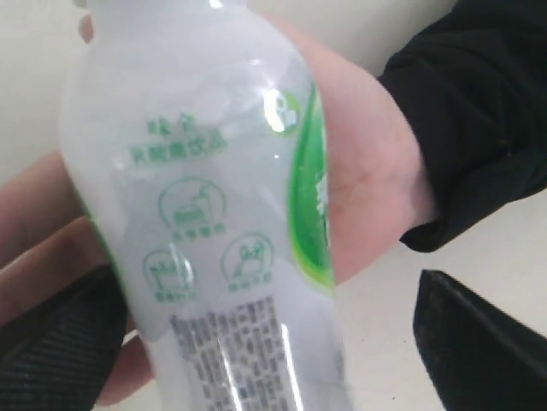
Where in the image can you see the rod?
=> Not in frame
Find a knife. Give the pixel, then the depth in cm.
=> Not visible
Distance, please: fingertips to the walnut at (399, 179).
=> Not in frame
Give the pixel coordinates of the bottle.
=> (214, 215)
